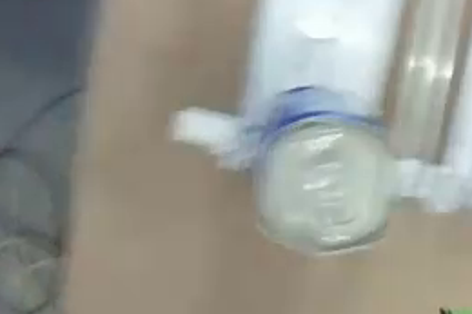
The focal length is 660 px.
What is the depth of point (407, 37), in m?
0.353
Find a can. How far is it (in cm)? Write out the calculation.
Location: (325, 169)
Edge pixels: (256, 156), (395, 191)
Size in pixels = sqrt((395 - 256)^2 + (191 - 156)^2) = 143 px
Physical size ≈ 5.2 cm
Depth = focal length * physical size / size in pixels = 660 * 5.2 / 143 = 24.0 cm
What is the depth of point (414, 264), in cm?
38.5
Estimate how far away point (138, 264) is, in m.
0.393
